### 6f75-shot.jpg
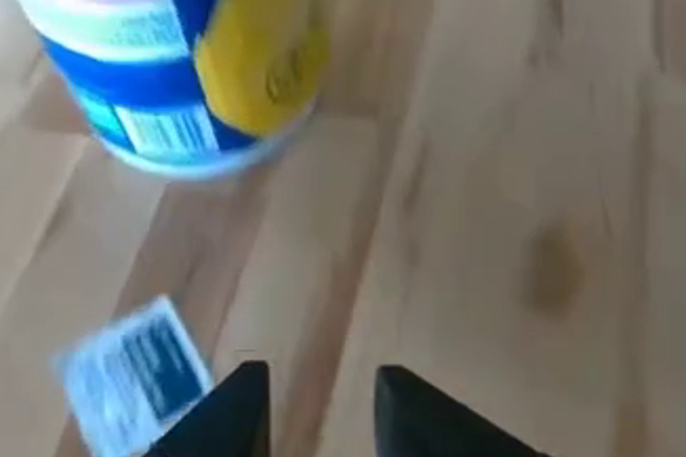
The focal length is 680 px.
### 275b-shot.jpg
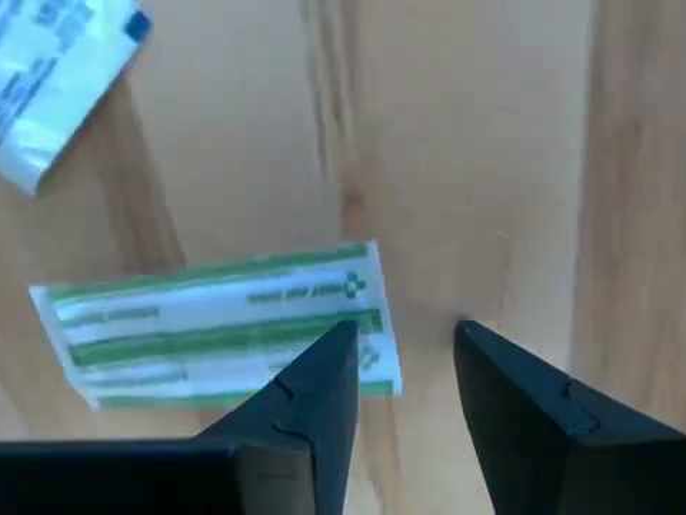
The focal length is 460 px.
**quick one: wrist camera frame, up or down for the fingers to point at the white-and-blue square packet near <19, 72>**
Up

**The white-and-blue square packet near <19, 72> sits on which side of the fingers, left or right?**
Left

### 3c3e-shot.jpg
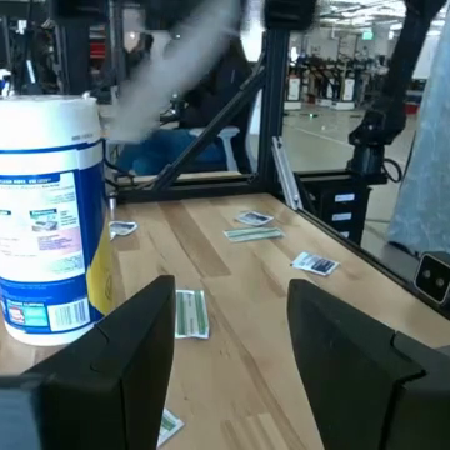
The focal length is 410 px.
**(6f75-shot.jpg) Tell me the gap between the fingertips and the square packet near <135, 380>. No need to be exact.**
Around 16 cm

